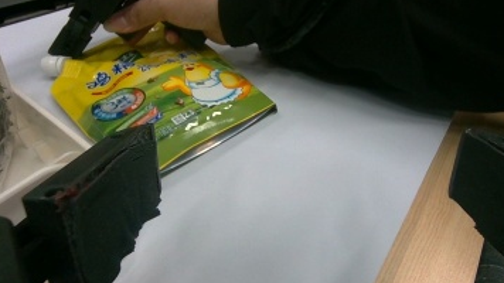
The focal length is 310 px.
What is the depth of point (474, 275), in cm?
19.3
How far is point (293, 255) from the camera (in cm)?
17.9
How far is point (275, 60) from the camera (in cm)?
33.9
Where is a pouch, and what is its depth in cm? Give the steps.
Pixel: (167, 92)
Edges: (75, 123), (242, 75)
Apparent span = sqrt((242 - 75)^2 + (123 - 75)^2) = 174 px
Real span: about 14.5 cm
Depth = focal length * real span / apparent span = 310 * 14.5 / 174 = 25.8 cm
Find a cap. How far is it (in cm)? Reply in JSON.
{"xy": [53, 65], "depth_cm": 29.4}
